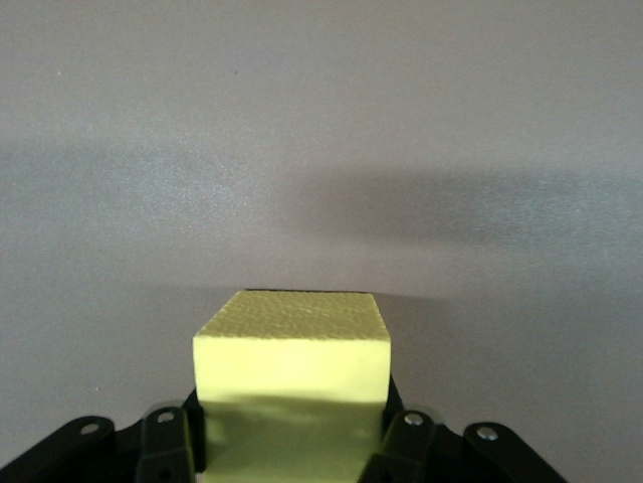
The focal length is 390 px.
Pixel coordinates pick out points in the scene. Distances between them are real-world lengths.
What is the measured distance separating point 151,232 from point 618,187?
20.5 cm

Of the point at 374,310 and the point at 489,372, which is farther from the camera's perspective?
the point at 489,372

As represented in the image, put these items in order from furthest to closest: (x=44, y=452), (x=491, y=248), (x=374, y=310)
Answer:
(x=491, y=248)
(x=374, y=310)
(x=44, y=452)

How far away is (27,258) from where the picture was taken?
179 mm

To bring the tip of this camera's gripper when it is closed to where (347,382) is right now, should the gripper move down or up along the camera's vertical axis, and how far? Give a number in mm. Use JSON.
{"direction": "up", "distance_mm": 20}

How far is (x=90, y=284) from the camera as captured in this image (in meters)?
0.18

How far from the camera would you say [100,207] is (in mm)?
175

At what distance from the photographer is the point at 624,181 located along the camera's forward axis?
0.17 meters

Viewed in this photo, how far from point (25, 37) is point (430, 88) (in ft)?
0.57

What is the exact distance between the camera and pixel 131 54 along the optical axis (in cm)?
16.6

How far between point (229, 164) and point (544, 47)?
0.462ft

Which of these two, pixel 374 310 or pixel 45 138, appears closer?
pixel 374 310

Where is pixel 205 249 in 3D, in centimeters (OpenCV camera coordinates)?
(-5.4, 0.1, 17.5)

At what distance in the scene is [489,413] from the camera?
0.18 metres

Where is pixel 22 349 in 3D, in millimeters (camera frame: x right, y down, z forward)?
(-144, 50, 185)

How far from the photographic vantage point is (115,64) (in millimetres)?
167

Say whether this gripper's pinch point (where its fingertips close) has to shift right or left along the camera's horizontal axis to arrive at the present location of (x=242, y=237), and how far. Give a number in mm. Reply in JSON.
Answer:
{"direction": "left", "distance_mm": 26}

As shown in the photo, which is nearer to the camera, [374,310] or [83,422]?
[83,422]

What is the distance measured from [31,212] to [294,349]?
14.5 cm

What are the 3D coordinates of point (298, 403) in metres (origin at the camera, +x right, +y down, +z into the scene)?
(-0.008, 0.049, 0.122)

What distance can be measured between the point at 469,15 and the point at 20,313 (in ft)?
0.79

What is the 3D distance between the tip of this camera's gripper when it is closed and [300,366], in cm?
5.1

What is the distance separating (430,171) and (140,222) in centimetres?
13.1

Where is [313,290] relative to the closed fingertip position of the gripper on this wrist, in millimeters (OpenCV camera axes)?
(6, -42, 11)

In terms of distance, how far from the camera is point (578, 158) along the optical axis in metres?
0.16

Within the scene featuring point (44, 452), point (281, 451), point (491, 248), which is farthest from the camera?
point (491, 248)

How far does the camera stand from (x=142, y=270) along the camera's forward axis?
0.18m
